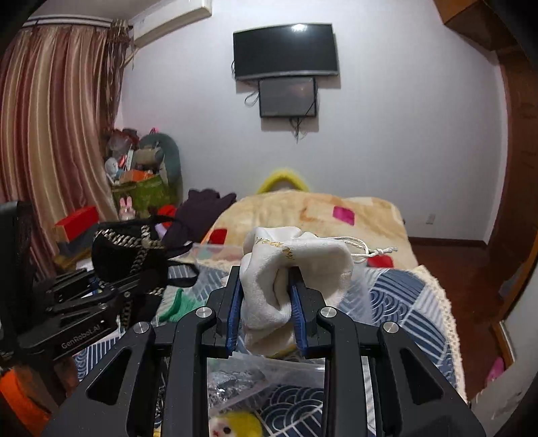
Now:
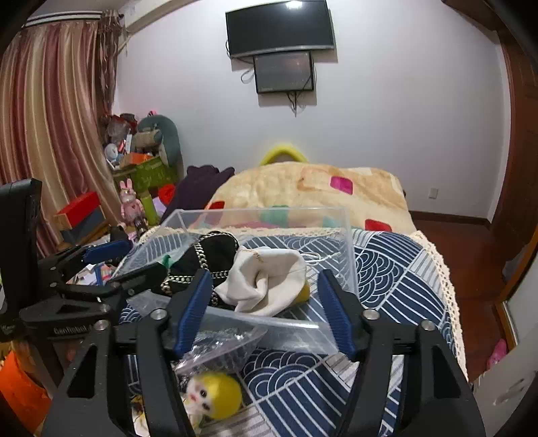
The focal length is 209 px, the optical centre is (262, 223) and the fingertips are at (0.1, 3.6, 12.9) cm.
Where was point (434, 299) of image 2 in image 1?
[436, 333]
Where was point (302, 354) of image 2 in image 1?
[316, 389]
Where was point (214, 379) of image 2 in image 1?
[236, 416]
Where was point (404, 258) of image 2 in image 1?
[409, 296]
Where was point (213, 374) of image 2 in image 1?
[235, 412]
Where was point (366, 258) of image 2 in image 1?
[373, 297]
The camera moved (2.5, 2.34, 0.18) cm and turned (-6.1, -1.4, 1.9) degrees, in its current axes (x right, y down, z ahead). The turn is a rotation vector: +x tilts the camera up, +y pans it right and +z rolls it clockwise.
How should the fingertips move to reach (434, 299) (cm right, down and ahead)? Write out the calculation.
In image 1: (436, 333)
Lens distortion: too large to triangulate
Estimated depth: about 16.1 cm
Right of the camera: about 19.1 cm
Down from the camera: about 8.5 cm
Offset = (right, down, depth) - fingertips = (19.1, 8.5, 16.1) - (0.1, 3.6, 12.9) = (19.0, 4.9, 3.2) cm
Would the fingertips close on that exact spot? no
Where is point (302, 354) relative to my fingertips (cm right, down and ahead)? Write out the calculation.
In image 1: (316, 389)
Lens distortion: too large to triangulate
Estimated depth: about 16.8 cm
Right of the camera: about 3.7 cm
Down from the camera: about 12.5 cm
Offset = (right, down, depth) - fingertips = (3.7, 12.5, 16.8) - (0.1, 3.6, 12.9) = (3.6, 8.9, 3.9) cm
Would the fingertips close on that exact spot? no
